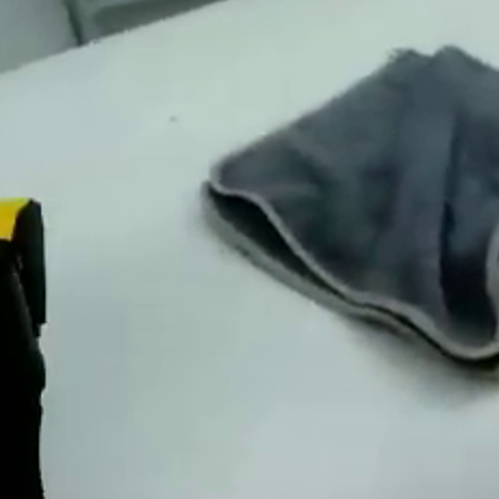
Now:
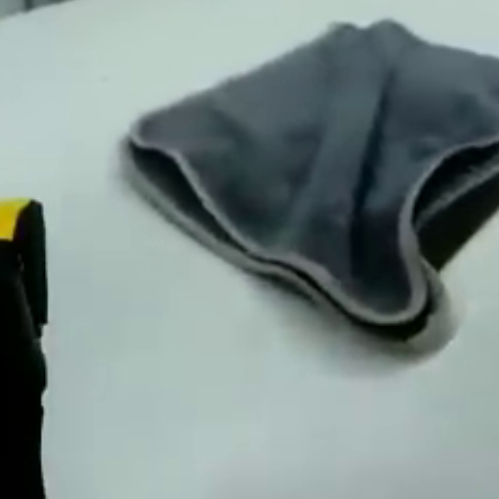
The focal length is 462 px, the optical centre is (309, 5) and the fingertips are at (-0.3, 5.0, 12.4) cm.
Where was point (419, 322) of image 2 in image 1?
out of view
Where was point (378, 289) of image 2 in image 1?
[469, 326]
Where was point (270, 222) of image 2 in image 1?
[358, 264]
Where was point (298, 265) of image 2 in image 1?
[395, 309]
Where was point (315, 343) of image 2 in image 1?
[409, 380]
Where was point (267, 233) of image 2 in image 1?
[357, 275]
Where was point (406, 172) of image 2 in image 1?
[488, 209]
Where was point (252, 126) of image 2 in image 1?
[332, 168]
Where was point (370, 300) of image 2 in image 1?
[463, 337]
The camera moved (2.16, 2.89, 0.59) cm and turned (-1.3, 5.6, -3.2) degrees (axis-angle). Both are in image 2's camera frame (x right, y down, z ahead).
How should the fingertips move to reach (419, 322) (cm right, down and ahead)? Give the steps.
Same point in image 1: out of view, so can't triangulate
Depth ≈ 17.8 cm
Right of the camera ≈ 5.3 cm
Down from the camera ≈ 15.2 cm
From the fingertips = (right, down, depth) - fingertips = (5.3, 15.2, 17.8) - (-0.3, 5.0, 12.4) = (5.6, 10.2, 5.4) cm
Is that point where the fingertips would close? no
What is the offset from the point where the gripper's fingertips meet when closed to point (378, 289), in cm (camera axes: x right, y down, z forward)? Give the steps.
Same point in image 1: (469, 326)
Lens distortion: too large to triangulate
Depth ≈ 19.0 cm
Right of the camera ≈ 3.3 cm
Down from the camera ≈ 13.7 cm
From the fingertips = (right, down, depth) - fingertips = (3.3, 13.7, 19.0) - (-0.3, 5.0, 12.4) = (3.6, 8.7, 6.6) cm
Is that point where the fingertips would close? no
